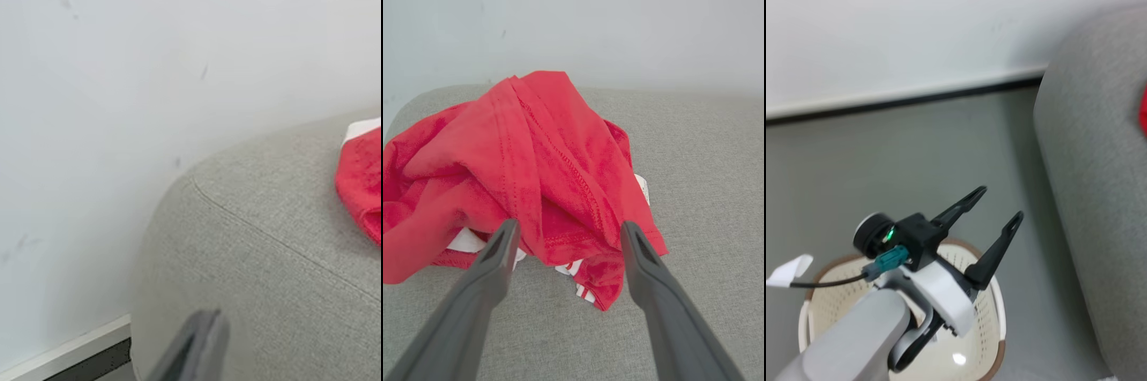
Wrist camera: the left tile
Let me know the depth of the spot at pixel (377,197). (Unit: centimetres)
Approx. 37.5 cm
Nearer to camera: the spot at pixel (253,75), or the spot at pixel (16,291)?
The spot at pixel (16,291)
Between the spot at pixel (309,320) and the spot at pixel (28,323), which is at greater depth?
The spot at pixel (28,323)
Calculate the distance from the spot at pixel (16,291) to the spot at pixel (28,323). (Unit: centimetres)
Approx. 4.5 cm
